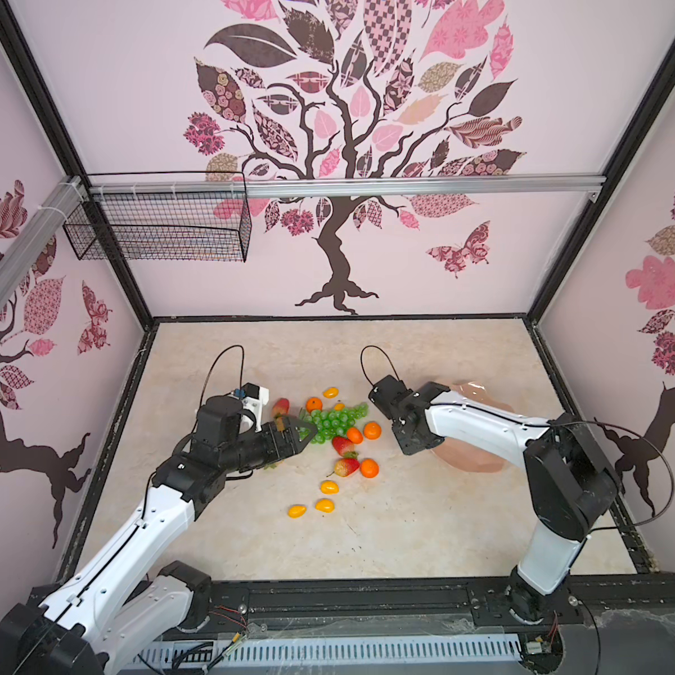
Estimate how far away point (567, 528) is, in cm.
49.1
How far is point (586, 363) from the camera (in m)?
1.080
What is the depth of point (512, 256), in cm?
114.8
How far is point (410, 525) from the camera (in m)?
0.856
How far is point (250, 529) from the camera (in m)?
0.857
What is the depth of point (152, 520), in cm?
50.3
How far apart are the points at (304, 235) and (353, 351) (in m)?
0.344
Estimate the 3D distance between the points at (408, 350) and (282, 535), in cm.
59.9
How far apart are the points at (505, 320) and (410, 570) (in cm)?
78.3
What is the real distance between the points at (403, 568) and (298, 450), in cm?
35.0
